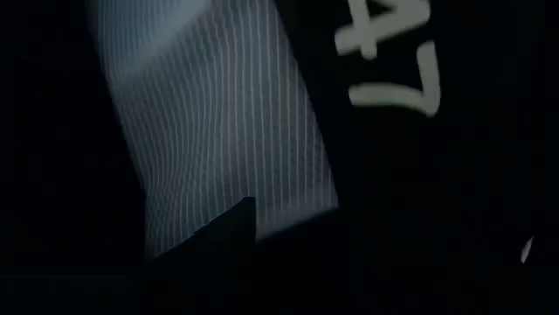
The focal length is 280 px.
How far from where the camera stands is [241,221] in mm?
81

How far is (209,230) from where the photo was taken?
0.245ft

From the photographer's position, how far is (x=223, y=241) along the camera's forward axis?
70 mm
